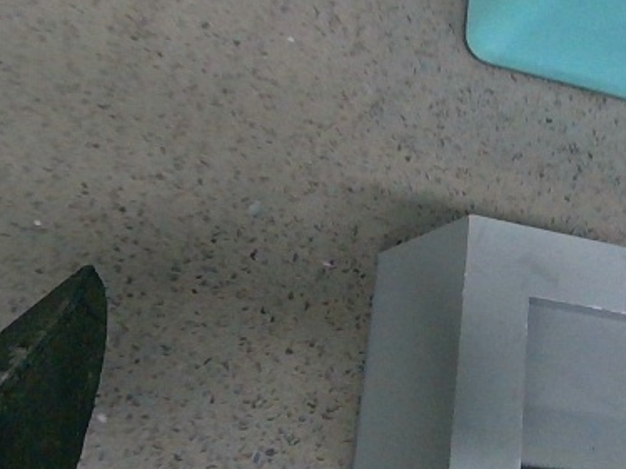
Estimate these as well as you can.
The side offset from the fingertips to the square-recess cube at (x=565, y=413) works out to 6.4 centimeters right.
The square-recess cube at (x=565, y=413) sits 19.6 centimeters from the camera.
